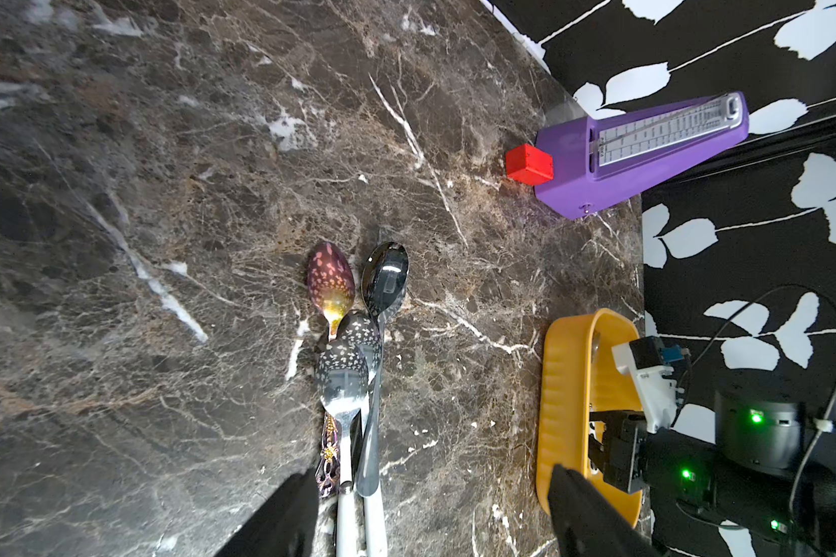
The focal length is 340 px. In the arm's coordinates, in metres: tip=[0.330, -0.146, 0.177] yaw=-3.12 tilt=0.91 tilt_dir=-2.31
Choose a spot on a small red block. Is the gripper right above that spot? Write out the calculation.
Small red block: pixel (529, 164)
Going straight down, the gripper lands at: (260, 407)
Gap right in the picture ≈ 0.260 m
Gap up in the picture ≈ 0.226 m
Picture right, in the arm's axes = (cos(yaw), sin(yaw)) = (cos(-3.12), sin(-3.12)) = (-1.000, -0.022)
Picture up, in the arm's axes = (-sin(yaw), cos(yaw)) = (0.022, -1.000)
Move = gap right × picture right + gap up × picture up = 0.260 × (-1.000, -0.022) + 0.226 × (0.022, -1.000) = (-0.255, -0.232) m
Target = tip + move = (0.330, -0.146) + (-0.255, -0.232) = (0.075, -0.378) m
Distance to move = √((-0.255)² + (-0.232)²) = 0.345 m
Lined up (within 0.02 m)? 0.345 ≥ 0.02, so no
